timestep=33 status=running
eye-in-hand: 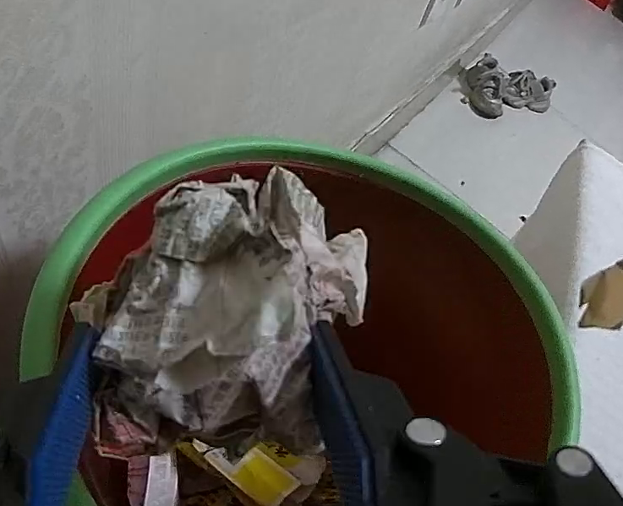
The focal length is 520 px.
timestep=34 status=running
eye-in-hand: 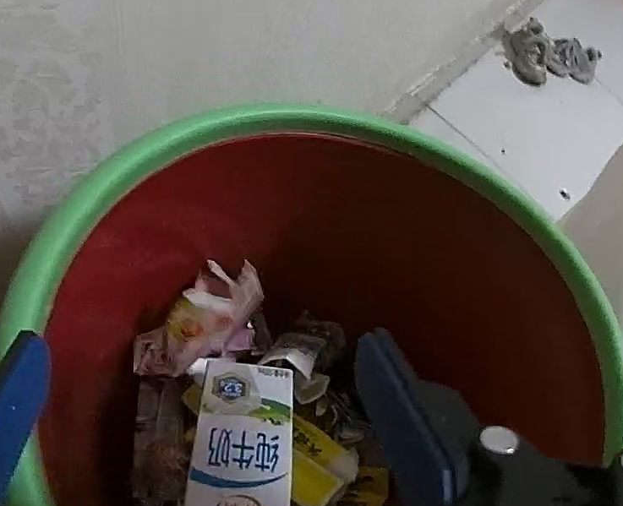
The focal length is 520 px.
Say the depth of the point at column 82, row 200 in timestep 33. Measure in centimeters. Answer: approximately 34.3 cm
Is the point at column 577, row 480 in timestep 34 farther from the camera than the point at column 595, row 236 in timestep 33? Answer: nope
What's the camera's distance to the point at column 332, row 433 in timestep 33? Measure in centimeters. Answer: approximately 9.5 cm
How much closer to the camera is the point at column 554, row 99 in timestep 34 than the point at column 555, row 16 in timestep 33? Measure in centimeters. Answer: 69.6 cm
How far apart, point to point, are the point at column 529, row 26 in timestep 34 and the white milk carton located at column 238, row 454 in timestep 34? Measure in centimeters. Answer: approximately 120.9 cm
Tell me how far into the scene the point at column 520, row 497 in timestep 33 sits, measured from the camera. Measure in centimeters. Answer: approximately 7.3 cm
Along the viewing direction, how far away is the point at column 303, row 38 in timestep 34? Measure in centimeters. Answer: approximately 41.0 cm
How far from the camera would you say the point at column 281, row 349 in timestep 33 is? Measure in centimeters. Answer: approximately 10.0 cm
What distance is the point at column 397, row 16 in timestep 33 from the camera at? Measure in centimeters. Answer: approximately 64.1 cm
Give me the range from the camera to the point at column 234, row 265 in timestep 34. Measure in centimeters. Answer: approximately 29.8 cm
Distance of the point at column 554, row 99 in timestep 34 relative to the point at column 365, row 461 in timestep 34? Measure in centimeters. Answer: approximately 105.9 cm
